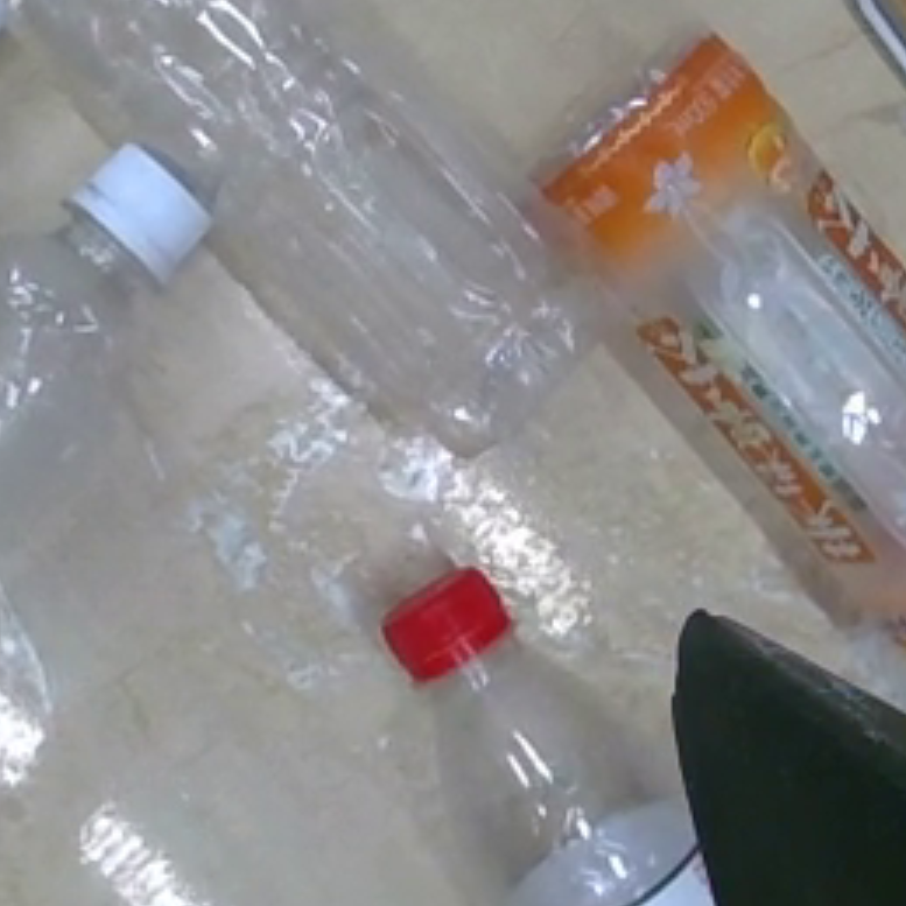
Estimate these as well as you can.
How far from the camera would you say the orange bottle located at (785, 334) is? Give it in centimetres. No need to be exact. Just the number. 33
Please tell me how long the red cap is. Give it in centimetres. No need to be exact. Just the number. 3
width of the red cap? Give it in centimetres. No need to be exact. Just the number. 2
